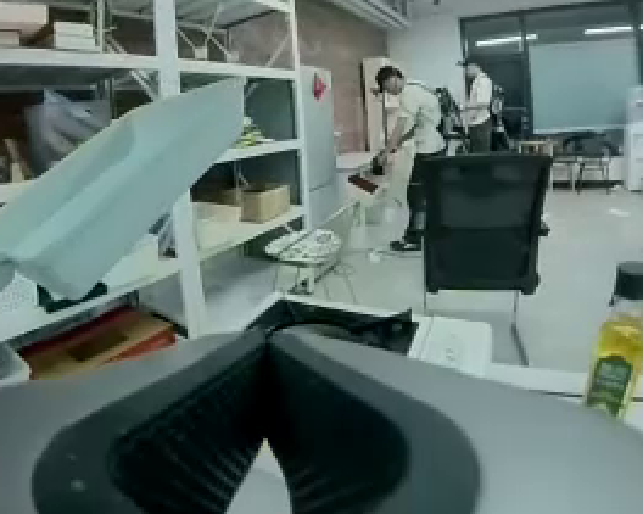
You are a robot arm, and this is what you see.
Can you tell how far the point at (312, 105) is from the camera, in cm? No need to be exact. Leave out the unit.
232
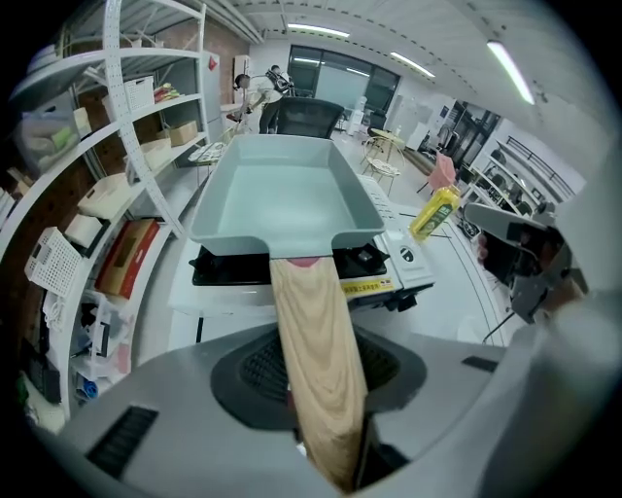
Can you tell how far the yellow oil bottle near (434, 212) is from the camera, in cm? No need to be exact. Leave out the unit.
26
